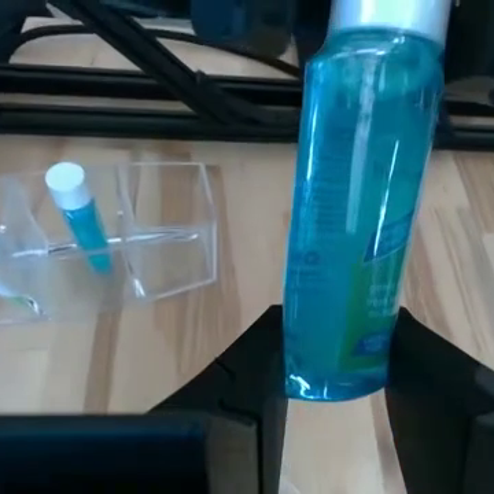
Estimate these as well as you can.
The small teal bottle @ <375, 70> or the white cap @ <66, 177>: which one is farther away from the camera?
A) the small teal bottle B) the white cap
B)
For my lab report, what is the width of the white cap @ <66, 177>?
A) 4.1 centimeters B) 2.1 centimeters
B)
